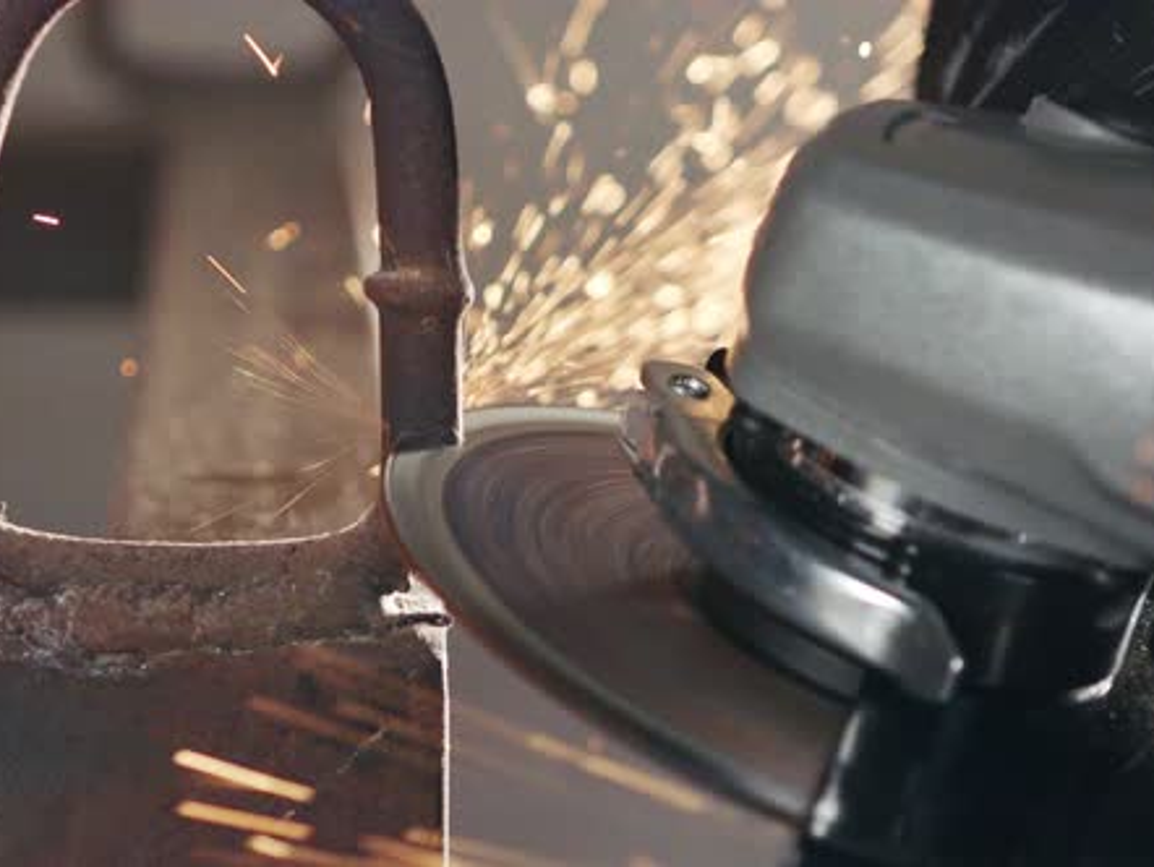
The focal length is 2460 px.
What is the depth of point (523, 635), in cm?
43.8
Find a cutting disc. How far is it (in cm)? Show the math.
Position in the image: (601, 601)
Endpoints: (439, 450), (815, 795)
Span in pixels = sqrt((815 - 439)^2 + (795 - 450)^2) = 510 px
Real span ≈ 9.5 cm
Depth = focal length * real span / span in pixels = 2460 * 9.5 / 510 = 45.8 cm
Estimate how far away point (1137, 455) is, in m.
0.402
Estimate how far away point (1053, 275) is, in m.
0.406
